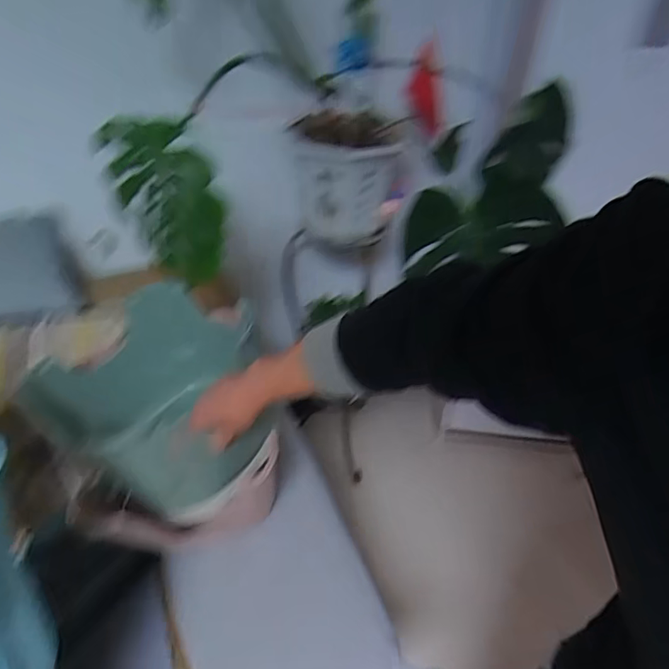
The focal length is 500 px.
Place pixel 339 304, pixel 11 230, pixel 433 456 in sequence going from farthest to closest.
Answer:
pixel 433 456, pixel 339 304, pixel 11 230

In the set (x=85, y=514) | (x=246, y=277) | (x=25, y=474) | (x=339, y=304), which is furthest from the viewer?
(x=339, y=304)

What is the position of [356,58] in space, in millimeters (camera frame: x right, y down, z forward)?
(42, -529, 961)

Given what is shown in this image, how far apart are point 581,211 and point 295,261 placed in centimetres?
72.3

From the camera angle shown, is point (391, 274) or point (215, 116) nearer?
point (215, 116)

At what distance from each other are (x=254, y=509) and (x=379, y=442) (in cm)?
104.8

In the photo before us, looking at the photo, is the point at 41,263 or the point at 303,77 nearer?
the point at 303,77

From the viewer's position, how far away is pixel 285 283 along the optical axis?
1450mm

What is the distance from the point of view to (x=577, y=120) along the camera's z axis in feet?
3.42

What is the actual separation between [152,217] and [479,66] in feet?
2.44

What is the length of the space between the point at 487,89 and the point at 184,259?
0.77 meters

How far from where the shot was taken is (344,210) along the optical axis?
118.5 cm

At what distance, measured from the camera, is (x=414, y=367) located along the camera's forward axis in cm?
44.9

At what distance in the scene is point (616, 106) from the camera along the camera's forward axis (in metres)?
1.04

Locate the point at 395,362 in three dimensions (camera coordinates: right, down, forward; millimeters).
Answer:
(55, 25, 452)

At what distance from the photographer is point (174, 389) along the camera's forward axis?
2.816ft

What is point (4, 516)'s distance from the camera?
887 mm

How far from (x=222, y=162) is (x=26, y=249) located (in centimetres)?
51.9

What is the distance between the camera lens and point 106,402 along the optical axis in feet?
2.68

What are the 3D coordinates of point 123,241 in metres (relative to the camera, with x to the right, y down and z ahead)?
(-0.545, -0.240, 1.294)

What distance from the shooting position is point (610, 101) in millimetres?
1036

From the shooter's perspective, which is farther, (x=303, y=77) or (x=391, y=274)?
(x=391, y=274)

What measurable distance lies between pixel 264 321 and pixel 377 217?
512 mm
